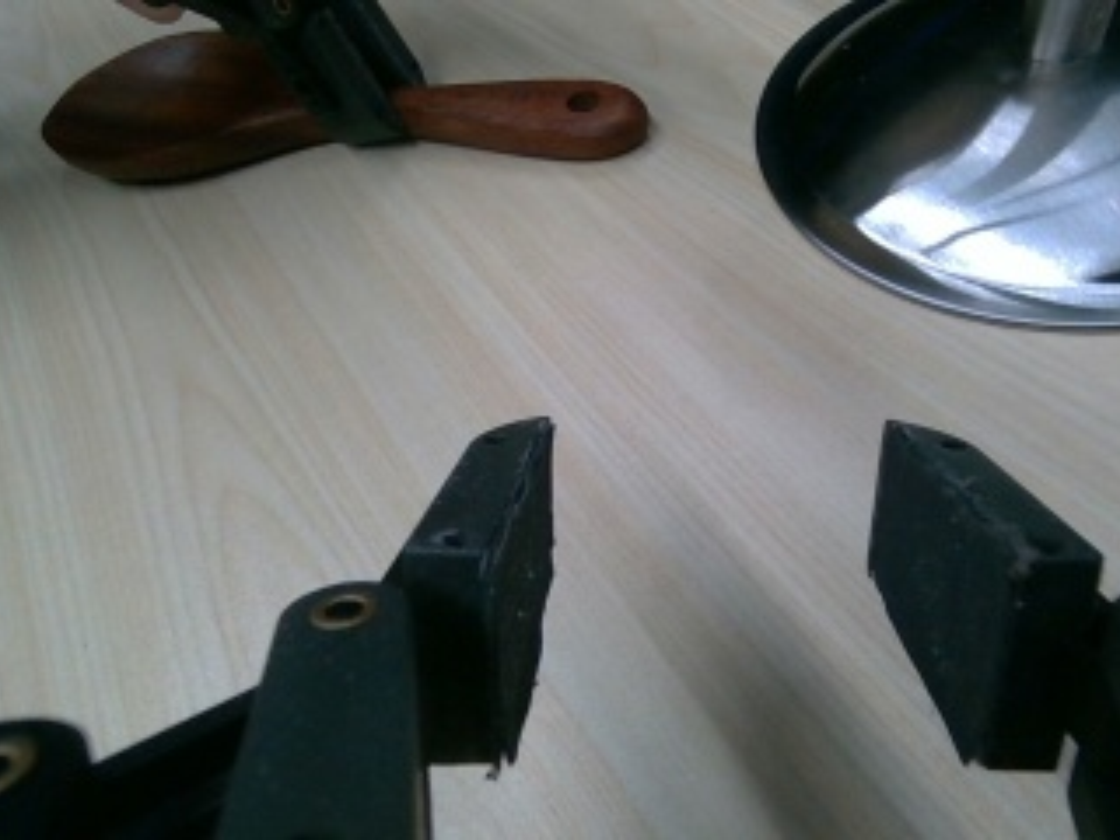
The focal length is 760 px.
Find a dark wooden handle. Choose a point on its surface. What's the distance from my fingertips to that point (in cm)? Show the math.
Where the fingertips would meet: at (699, 464), depth ≈ 11.2 cm
Dark wooden handle: at (565, 120), depth ≈ 21.3 cm
Ahead = object depth - fingertip depth = 21.3 - 11.2 = 10.1 cm
Right of the fingertips ≈ -3.0 cm
Down from the fingertips ≈ -9.0 cm
Distance = √(ahead² + right² + down²) = √(10.1² + (-3.0)² + (-9.0)²) = 13.9 cm
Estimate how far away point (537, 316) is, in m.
0.190
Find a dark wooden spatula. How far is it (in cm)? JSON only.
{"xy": [183, 110], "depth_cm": 24.1}
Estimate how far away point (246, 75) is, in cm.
24.1
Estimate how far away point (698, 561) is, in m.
0.148
